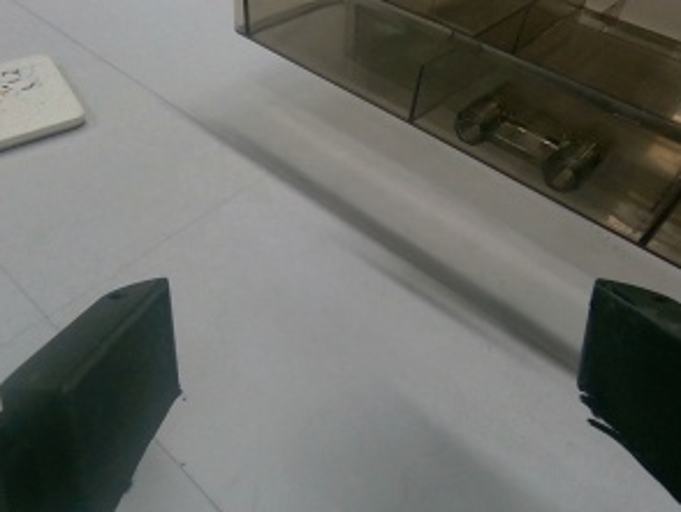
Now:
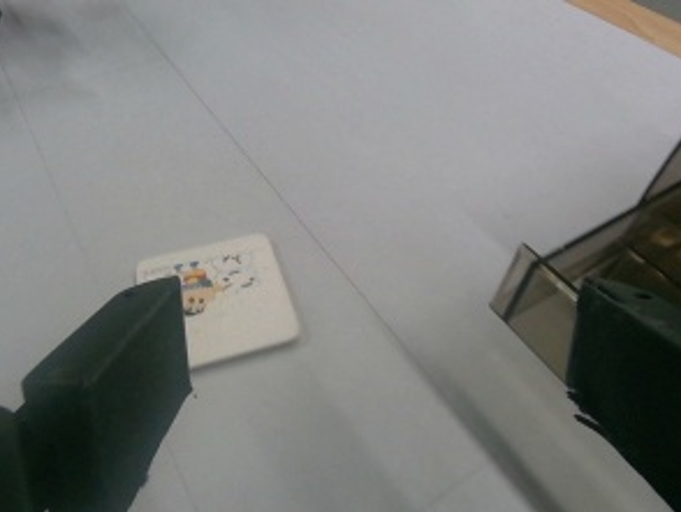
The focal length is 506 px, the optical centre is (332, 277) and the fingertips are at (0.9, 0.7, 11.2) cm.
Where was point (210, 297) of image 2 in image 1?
out of view
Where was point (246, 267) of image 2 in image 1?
[27, 76]
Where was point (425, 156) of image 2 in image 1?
out of view
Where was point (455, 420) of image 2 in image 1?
[237, 155]
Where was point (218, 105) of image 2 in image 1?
out of view
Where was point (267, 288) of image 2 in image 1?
[49, 87]
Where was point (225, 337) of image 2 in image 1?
[7, 124]
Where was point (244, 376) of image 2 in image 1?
[32, 155]
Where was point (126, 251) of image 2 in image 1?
out of view
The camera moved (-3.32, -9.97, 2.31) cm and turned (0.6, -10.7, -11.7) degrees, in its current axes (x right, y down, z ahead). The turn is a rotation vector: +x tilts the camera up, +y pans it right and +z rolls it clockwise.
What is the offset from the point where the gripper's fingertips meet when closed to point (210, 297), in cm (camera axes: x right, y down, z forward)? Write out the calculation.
Same point in image 1: out of view, so can't triangulate
Estimated depth ≈ 19.8 cm
Right of the camera = (x - centre x) * depth / focal length = (210 - 332) * 19.8 / 506 = -4.8 cm
Down from the camera = (y - centre y) * depth / focal length = (297 - 277) * 19.8 / 506 = 0.8 cm
Offset = (right, down, depth) - fingertips = (-4.8, 0.8, 19.8) - (0.9, 0.7, 11.2) = (-5.7, 0.1, 8.6) cm
Is that point where the fingertips would close? no
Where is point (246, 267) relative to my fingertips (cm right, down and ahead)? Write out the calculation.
Same point in image 1: (27, 76)
Lens distortion: small
Without the rotation = (27, 76) rotated by (-0.6, 10.7, 11.7) degrees = (185, 54)
Shift in y = 54 - 267 = -213 px
Pixels from centre = 54 - 277 = -223 px
Depth = (focal length * move down - pixels from centre * move ahead) / shift = (506 * (-9.97) - (-223) * 2.31) / (-213) = (-5044.82 - (-515.13)) / (-213) = -4529.69 / (-213) = 21.3 cm
Right of the camera = (x - centre x) * depth / focal length = (246 - 332) * 21.3 / 506 = -3.6 cm
Down from the camera = (y - centre y) * depth / focal length = (267 - 277) * 21.3 / 506 = -0.4 cm
Offset = (right, down, depth) - fingertips = (-3.6, -0.4, 21.3) - (0.9, 0.7, 11.2) = (-4.5, -1.1, 10.1) cm
Is that point where the fingertips would close? no
